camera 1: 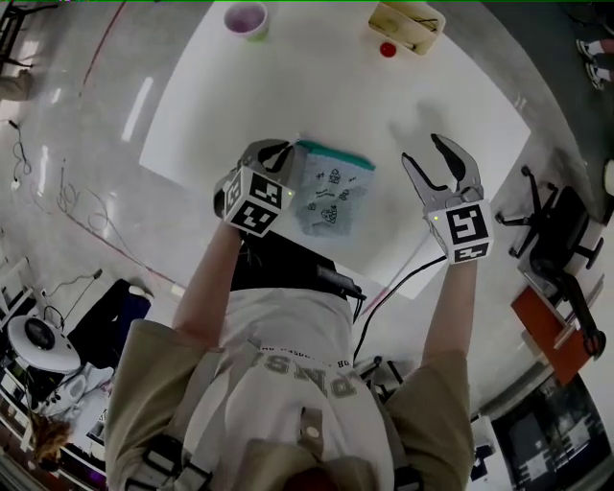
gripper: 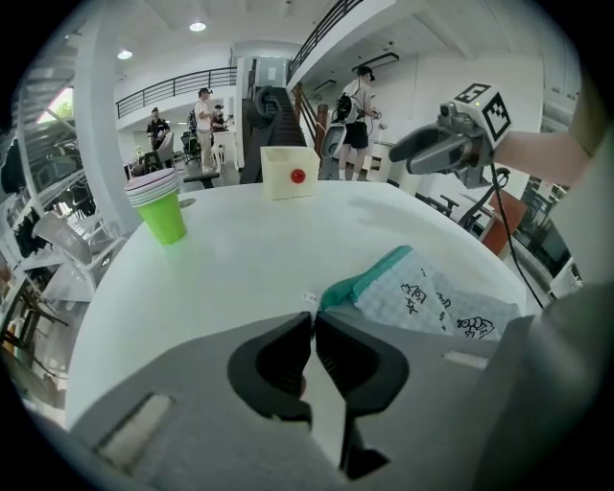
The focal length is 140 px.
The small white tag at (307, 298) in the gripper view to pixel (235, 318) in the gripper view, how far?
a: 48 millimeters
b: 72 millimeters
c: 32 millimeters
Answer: b
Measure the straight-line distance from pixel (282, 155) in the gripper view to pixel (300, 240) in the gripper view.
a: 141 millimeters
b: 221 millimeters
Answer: b
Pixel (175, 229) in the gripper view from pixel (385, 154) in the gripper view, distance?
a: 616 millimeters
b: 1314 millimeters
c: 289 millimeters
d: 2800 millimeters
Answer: d
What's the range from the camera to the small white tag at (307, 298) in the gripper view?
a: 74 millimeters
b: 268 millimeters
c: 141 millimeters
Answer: c
